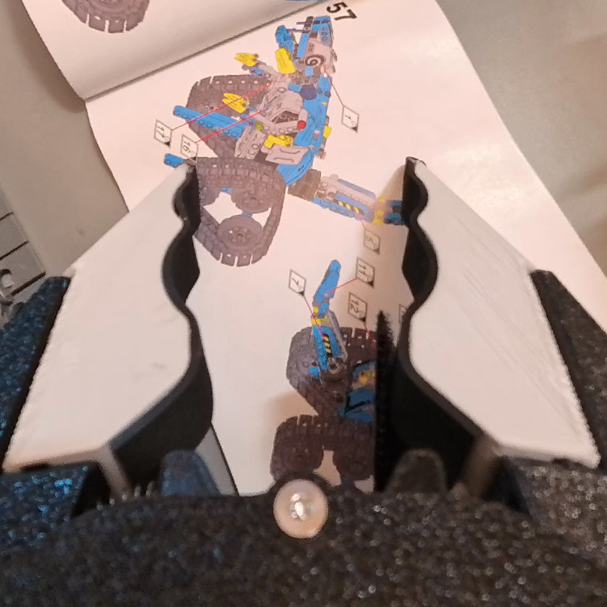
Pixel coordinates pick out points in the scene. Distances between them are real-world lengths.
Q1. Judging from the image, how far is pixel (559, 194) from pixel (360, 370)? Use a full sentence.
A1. The direct distance between pixel (559, 194) and pixel (360, 370) works out to 87 mm.

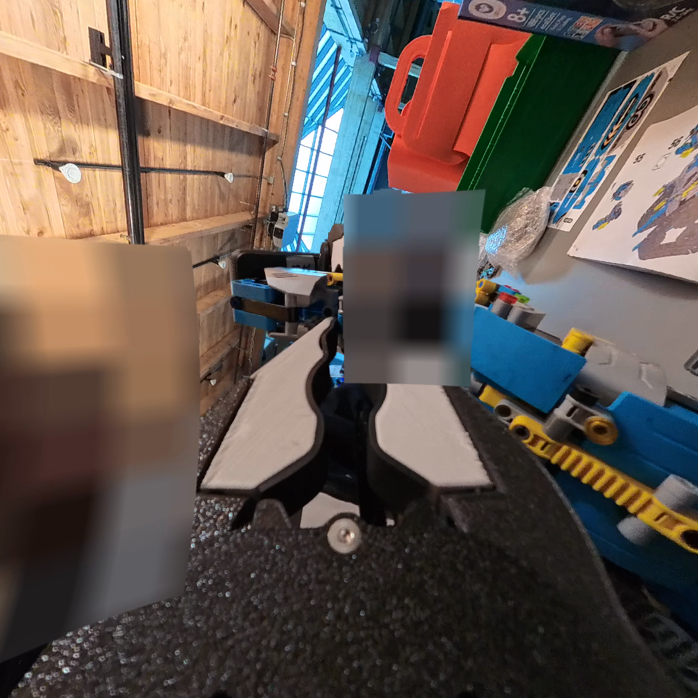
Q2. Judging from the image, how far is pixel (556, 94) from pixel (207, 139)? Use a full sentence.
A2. The direct distance between pixel (556, 94) and pixel (207, 139) works out to 4299 mm.

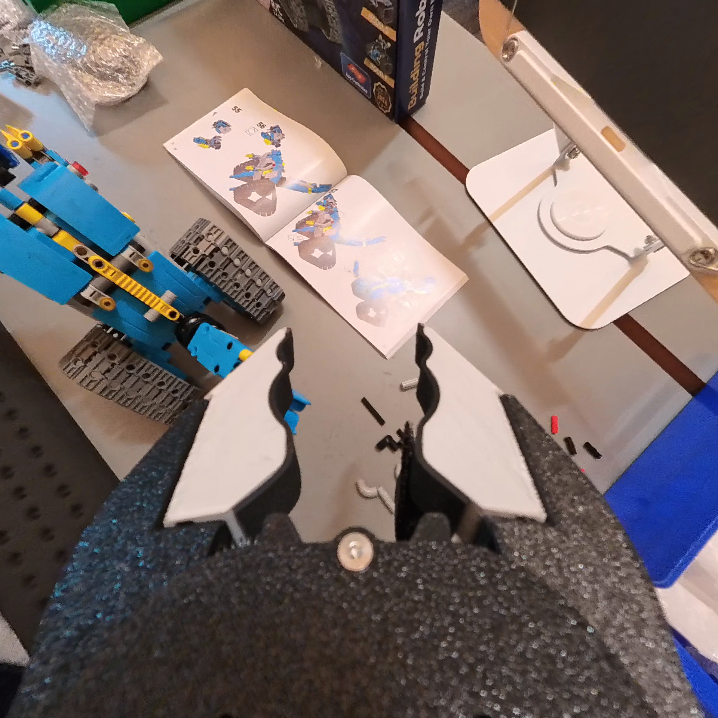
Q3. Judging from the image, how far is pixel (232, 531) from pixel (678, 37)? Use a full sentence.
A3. The direct distance between pixel (232, 531) and pixel (678, 37) works out to 307 mm.

